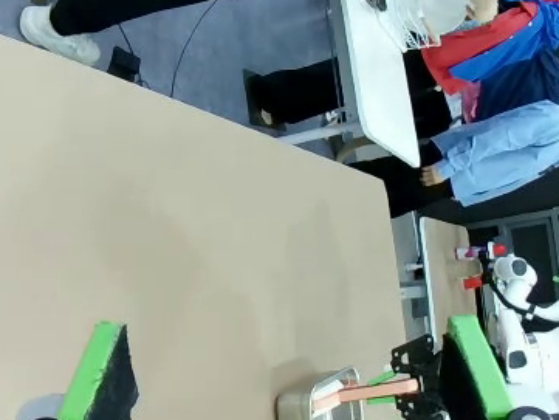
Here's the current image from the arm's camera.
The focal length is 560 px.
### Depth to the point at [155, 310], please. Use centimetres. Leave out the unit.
52.9

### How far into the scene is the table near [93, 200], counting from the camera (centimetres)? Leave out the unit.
47.6

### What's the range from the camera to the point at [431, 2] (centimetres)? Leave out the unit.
167.0

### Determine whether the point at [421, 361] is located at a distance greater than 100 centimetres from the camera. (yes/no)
no

